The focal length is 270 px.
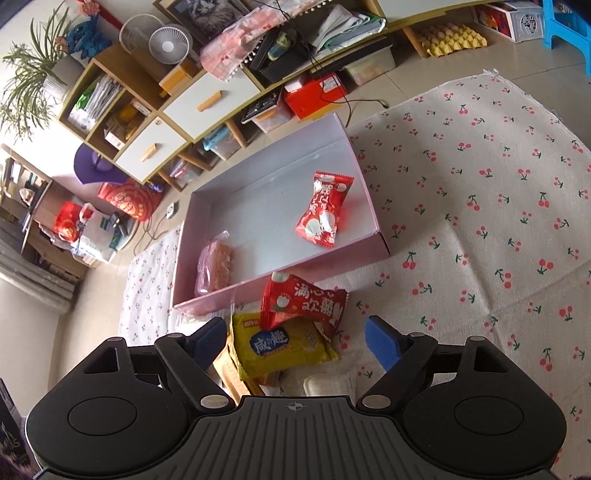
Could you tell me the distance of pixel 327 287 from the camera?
26.1 cm

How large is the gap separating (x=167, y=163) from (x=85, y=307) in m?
1.384

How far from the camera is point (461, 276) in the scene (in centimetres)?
19.6

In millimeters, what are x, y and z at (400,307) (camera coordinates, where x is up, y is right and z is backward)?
(-44, 86, -215)

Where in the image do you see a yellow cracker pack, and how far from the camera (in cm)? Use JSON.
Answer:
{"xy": [281, 347], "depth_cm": 21.6}

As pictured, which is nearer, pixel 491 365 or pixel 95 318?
pixel 491 365

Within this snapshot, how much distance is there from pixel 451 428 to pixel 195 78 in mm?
1092

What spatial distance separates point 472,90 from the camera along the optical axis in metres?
0.252

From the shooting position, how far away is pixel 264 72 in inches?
32.20

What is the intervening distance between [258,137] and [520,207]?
3.625ft

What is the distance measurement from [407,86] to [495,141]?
2.455 feet

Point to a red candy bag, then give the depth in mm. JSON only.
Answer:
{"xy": [305, 301], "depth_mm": 217}

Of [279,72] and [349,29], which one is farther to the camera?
[279,72]

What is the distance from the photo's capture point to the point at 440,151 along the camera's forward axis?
25.6 centimetres

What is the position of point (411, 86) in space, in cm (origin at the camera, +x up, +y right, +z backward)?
(58.5, 39.8, -76.9)

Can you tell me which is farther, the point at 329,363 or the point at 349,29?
the point at 349,29

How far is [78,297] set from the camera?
5.946 feet

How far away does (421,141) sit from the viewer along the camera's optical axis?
27.4 cm

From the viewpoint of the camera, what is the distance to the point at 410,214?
246 millimetres
